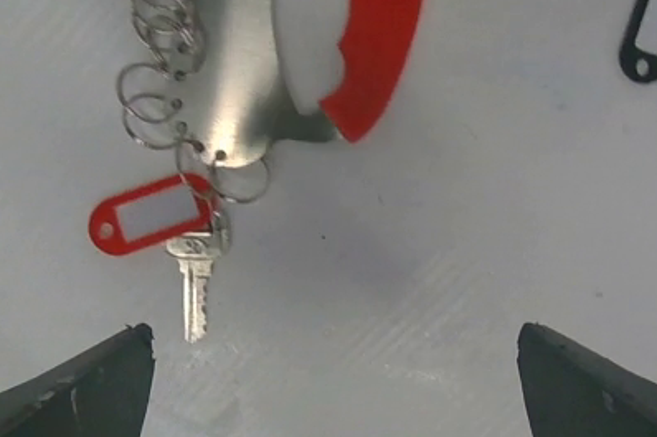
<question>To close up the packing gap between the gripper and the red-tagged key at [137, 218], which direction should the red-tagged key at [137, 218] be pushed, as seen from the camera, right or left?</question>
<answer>right</answer>
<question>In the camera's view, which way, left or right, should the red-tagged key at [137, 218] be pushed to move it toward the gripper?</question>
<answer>right</answer>
